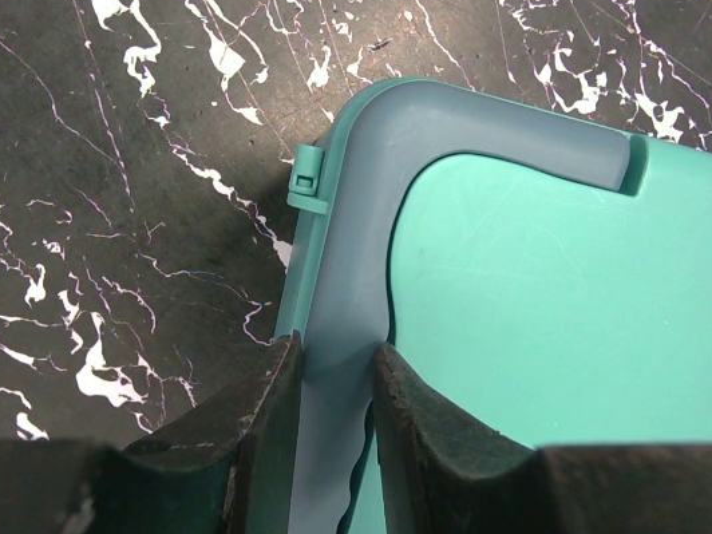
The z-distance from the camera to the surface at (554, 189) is 14.4 centimetres.
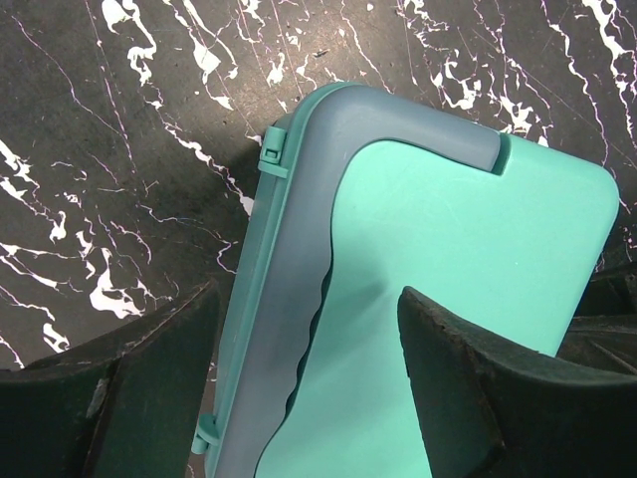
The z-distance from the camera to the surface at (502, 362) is 7.5 centimetres.
